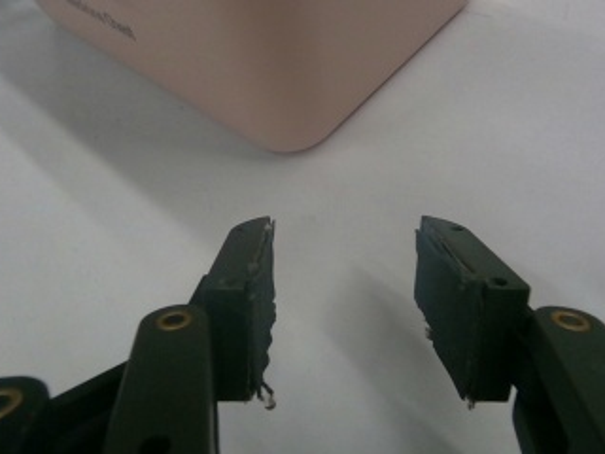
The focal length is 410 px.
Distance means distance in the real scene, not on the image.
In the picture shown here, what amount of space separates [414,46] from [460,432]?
0.151 meters

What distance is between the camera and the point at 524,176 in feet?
0.477

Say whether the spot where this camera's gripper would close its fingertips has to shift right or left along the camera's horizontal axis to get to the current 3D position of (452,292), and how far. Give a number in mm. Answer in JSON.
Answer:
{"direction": "right", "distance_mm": 18}

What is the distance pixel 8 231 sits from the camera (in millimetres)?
170

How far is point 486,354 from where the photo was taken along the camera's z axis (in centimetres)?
7.2

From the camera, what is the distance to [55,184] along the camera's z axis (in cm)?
18.0

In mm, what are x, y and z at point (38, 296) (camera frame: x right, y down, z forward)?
(-96, 25, 152)

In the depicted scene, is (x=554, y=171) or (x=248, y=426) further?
(x=554, y=171)

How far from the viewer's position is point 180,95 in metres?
0.187

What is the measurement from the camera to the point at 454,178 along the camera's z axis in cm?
14.9

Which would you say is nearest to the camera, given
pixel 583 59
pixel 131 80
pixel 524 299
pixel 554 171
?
pixel 524 299

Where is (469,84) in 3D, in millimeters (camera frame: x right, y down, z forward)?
(71, -61, 173)

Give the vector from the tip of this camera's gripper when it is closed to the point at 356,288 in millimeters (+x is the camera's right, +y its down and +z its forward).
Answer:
(6, 14, 21)

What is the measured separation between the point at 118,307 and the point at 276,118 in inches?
3.40

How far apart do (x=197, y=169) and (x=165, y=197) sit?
0.017m

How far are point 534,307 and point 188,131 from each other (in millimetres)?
151

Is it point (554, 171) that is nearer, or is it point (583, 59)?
point (554, 171)

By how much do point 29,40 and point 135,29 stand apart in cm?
12.7

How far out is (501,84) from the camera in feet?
0.558

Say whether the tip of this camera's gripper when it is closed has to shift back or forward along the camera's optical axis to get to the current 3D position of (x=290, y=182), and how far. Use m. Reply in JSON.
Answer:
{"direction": "forward", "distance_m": 0.048}

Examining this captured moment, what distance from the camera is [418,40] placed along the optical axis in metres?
0.178

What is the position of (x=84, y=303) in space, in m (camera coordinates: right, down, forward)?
(-0.077, 0.027, 0.147)

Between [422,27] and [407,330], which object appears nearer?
[407,330]

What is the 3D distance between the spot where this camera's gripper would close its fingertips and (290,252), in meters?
0.036

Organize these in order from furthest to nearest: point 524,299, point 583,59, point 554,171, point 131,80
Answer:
point 131,80
point 583,59
point 554,171
point 524,299

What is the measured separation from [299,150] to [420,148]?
0.047 m

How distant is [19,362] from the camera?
0.139 meters
